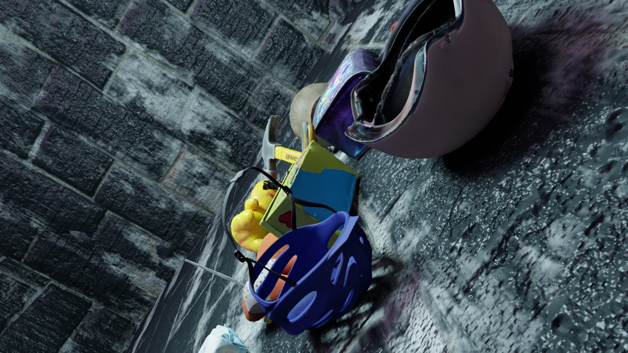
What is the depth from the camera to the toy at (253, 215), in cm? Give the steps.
Edges: (273, 189), (239, 245)
Real size across the line of sight ≈ 16.0 cm
Apparent size = √((273 − 239)² + (245 − 189)²) = 66 px
Focal length ≈ 450 px
Distance = focal length × real size ÷ apparent size = 450 × 16.0 ÷ 66 = 109.1 cm
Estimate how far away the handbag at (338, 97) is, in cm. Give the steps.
Edges: (365, 49), (352, 158)
Real size across the line of sight ≈ 23.3 cm
Apparent size = √((365 − 352)² + (158 − 49)²) = 110 px
Distance = focal length × real size ÷ apparent size = 450 × 23.3 ÷ 110 = 95.3 cm
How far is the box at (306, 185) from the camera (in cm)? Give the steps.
Edges: (333, 154), (277, 236)
Real size across the line of sight ≈ 17.4 cm
Apparent size = √((333 − 277)² + (236 − 154)²) = 99 px
Distance = focal length × real size ÷ apparent size = 450 × 17.4 ÷ 99 = 79.1 cm
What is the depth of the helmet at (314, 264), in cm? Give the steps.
Edges: (289, 188), (289, 334)
Real size across the line of sight ≈ 19.2 cm
Apparent size = 334 − 188 = 146 px
Distance = focal length × real size ÷ apparent size = 450 × 19.2 ÷ 146 = 59.2 cm
